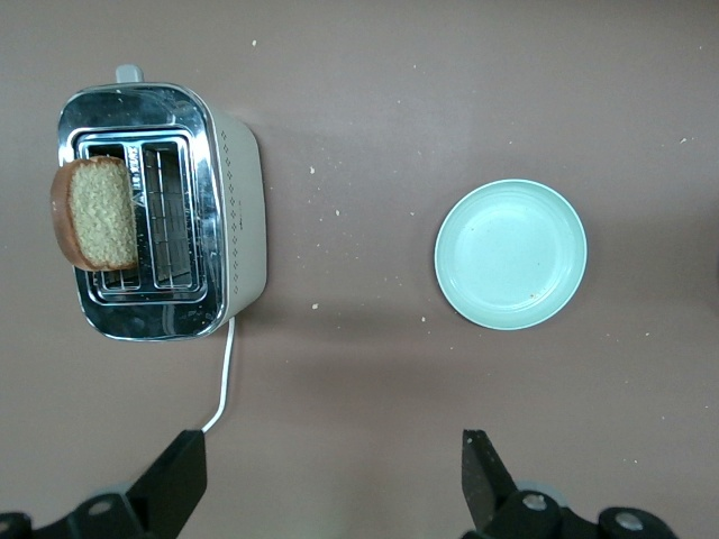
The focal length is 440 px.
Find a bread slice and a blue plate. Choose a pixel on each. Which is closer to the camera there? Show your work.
Bread slice: at (91, 191), depth ≈ 38.4 cm
Blue plate: at (510, 252), depth ≈ 58.1 cm
Comparison: 38.4 < 58.1
Answer: bread slice
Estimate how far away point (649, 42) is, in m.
0.54
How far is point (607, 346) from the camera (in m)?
0.60
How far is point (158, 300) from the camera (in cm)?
42.2
